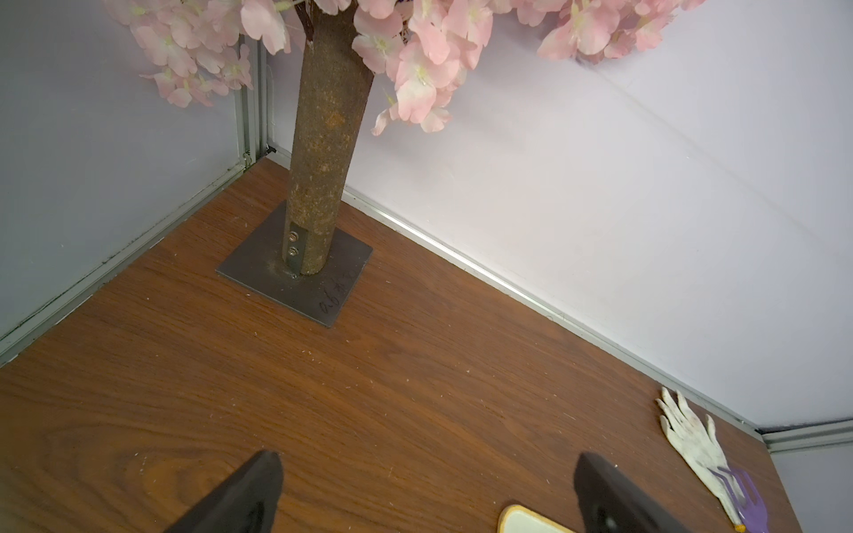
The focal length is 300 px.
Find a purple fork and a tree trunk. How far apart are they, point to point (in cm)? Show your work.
Purple fork: pixel (751, 507), depth ≈ 48.9 cm
Tree trunk: pixel (336, 82), depth ≈ 21.3 cm
Difference across the image ≈ 76.8 cm
Depth difference = 48.9 - 21.3 = 27.6 cm
Straight-line distance = √(difference across the image² + depth difference²) = √(76.8² + 27.6²) = 81.6 cm
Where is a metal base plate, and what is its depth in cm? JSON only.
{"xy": [315, 295], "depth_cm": 37.8}
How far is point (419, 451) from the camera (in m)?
0.33
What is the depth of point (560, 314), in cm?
56.7
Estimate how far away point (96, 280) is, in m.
0.33
